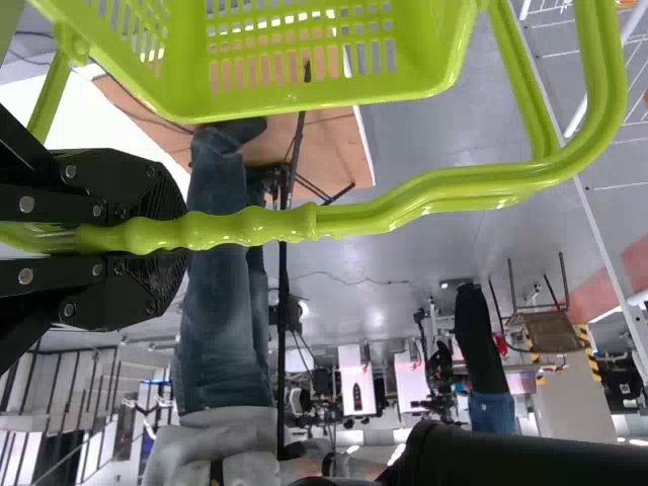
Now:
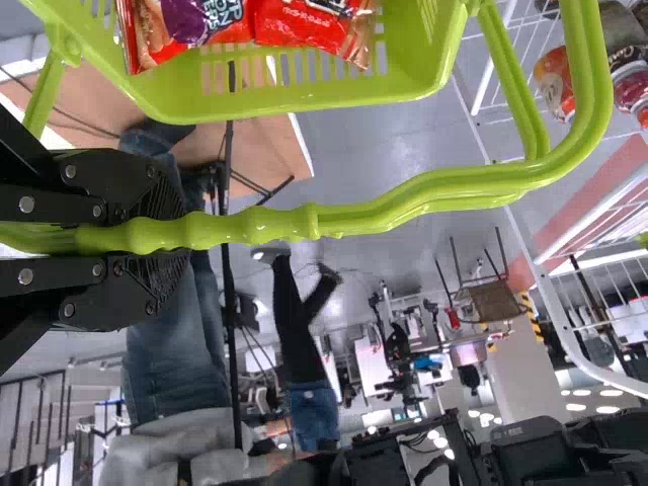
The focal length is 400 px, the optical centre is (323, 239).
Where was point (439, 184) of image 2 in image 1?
moved
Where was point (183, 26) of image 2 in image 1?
moved
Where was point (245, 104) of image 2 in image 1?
moved
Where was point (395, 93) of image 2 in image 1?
moved
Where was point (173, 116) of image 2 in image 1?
moved
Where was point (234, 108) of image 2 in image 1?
moved
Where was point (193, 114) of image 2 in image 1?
moved
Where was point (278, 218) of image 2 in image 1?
moved
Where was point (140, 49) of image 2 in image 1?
moved
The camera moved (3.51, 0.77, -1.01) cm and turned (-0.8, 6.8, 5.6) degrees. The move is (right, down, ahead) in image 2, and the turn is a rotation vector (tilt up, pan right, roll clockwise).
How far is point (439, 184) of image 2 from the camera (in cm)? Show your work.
Same point in image 1: it moved, so can't triangulate
Depth by eye ≈ 16.7 cm
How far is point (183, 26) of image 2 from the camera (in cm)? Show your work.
Same point in image 1: it moved, so can't triangulate
Depth by eye ≈ 27.0 cm
